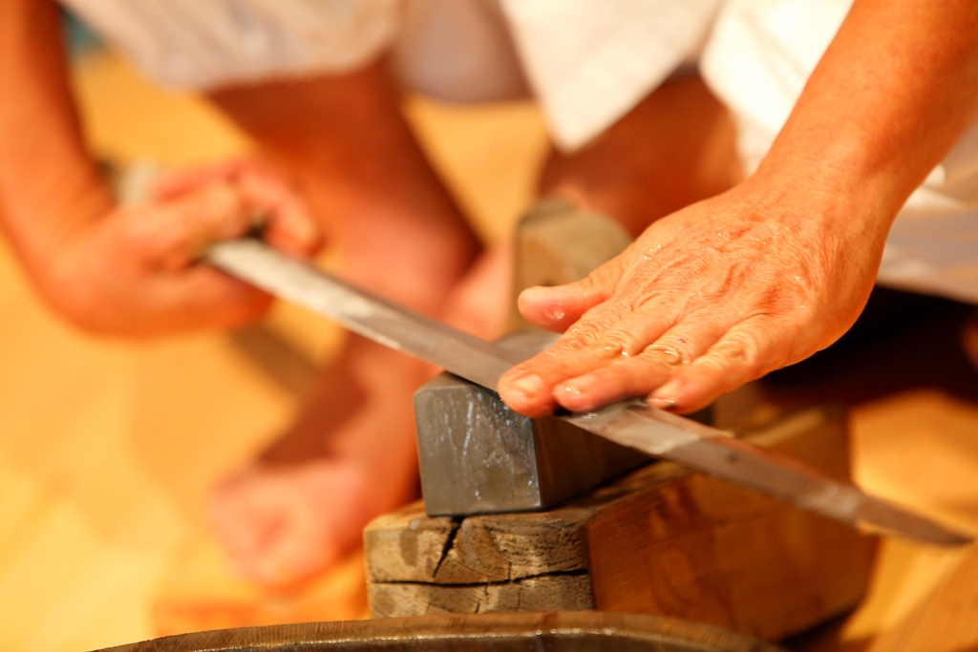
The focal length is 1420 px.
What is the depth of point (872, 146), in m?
0.638
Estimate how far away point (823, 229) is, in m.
0.621
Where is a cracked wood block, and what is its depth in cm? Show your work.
Pixel: (638, 548)
Opposite edges: (368, 572), (872, 540)
Size in pixels = √((872 − 368)² + (572 − 540)²) = 505 px
Real size ≈ 24.0 cm
Distance = focal length × real size ÷ size in pixels = 1420 × 24.0 ÷ 505 = 67.5 cm
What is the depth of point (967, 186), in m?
0.741
